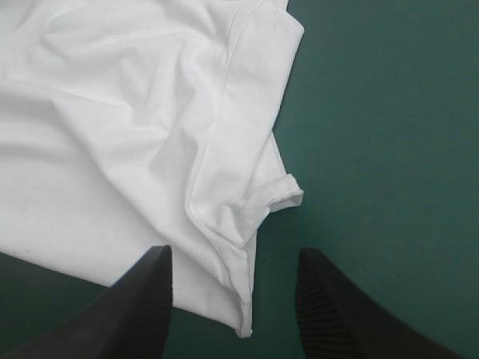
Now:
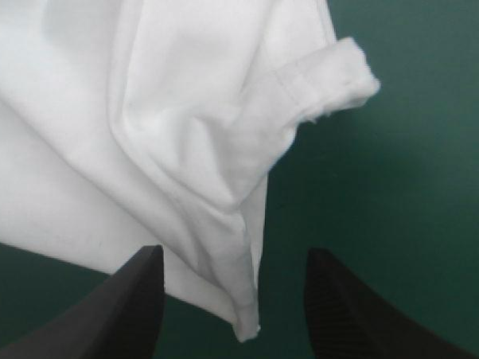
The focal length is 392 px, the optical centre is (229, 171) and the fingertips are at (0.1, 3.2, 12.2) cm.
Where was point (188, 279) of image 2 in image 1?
[211, 302]
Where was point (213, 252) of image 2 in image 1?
[232, 269]
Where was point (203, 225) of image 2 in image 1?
[227, 254]
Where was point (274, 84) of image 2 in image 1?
[260, 190]
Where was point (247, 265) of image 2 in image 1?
[248, 278]
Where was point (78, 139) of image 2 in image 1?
[162, 218]
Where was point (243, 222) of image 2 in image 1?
[246, 254]
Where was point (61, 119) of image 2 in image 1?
[156, 206]
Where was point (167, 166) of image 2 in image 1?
[211, 226]
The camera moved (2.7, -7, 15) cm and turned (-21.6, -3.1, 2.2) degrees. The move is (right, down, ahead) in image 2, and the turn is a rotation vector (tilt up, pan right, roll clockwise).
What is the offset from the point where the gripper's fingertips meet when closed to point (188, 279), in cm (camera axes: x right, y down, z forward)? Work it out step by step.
Match in image 1: (211, 302)
Lens distortion: small
Without the rotation = (211, 302) rotated by (21.6, 3.1, -2.2) degrees = (235, 150)
Shift in y = 150 - 279 = -129 px
Pixels from centre = 150 - 171 = -21 px
Depth = (focal length * move down - pixels from centre * move ahead) / shift = (392 * (-7) - (-21) * 15) / (-129) = (-2744 - (-315)) / (-129) = -2429 / (-129) = 18.8 cm
Right of the camera = (x - centre x) * depth / focal length = (188 - 229) * 18.8 / 392 = -2.0 cm
Down from the camera = (y - centre y) * depth / focal length = (279 - 171) * 18.8 / 392 = 5.2 cm
From the fingertips = (right, down, depth) - fingertips = (-2.0, 5.2, 18.8) - (0.1, 3.2, 12.2) = (-2.1, 2.0, 6.6) cm
Would the fingertips close on that exact spot? no
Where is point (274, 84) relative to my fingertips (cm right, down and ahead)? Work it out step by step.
Match in image 1: (260, 190)
Lens distortion: small
Without the rotation = (260, 190) rotated by (21.6, 3.1, -2.2) degrees = (282, 35)
Shift in y = 35 - 84 = -49 px
Pixels from centre = 35 - 171 = -136 px
Depth = (focal length * move down - pixels from centre * move ahead) / shift = (392 * (-7) - (-136) * 15) / (-49) = (-2744 - (-2040)) / (-49) = -704 / (-49) = 14.4 cm
Right of the camera = (x - centre x) * depth / focal length = (274 - 229) * 14.4 / 392 = 1.7 cm
Down from the camera = (y - centre y) * depth / focal length = (84 - 171) * 14.4 / 392 = -3.2 cm
From the fingertips = (right, down, depth) - fingertips = (1.7, -3.2, 14.4) - (0.1, 3.2, 12.2) = (1.6, -6.4, 2.2) cm
Would the fingertips close on that exact spot? no
